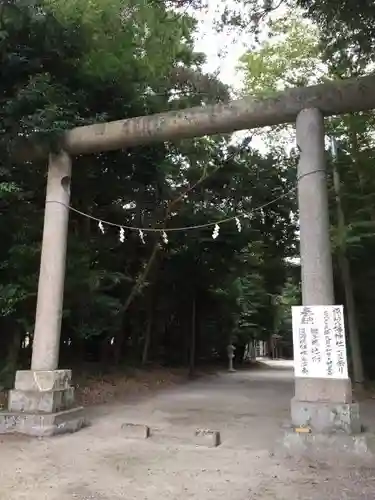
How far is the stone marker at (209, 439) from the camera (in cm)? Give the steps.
Opposite edges: (194, 437), (220, 438)
Actual size across the view ≈ 33.3 cm
Apparent size = √((220 − 194)² + (438 − 437)²) = 26 px
Focal length ≈ 450 px
Depth = focal length × actual size / apparent size = 450 × 33.3 / 26 = 576.3 cm
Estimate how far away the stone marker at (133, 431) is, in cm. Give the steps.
Opposite edges: (120, 429), (150, 431)
Actual size across the view ≈ 39.7 cm
Apparent size = √((150 − 120)² + (431 − 429)²) = 30 px
Depth = focal length × actual size / apparent size = 450 × 39.7 / 30 = 595.5 cm
